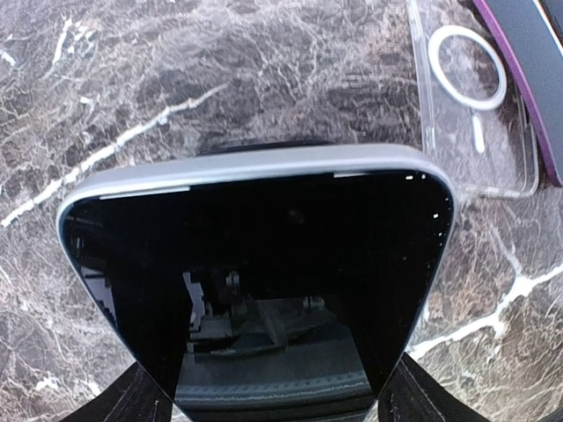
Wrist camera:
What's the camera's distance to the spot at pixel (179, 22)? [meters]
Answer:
0.147 meters.
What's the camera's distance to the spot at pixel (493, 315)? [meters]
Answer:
0.128 meters.
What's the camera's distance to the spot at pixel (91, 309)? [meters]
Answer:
0.140 meters.
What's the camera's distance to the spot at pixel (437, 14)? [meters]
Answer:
0.139 meters.
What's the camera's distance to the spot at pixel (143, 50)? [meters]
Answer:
0.147 meters.
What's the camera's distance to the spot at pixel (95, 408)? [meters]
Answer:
0.056 meters.
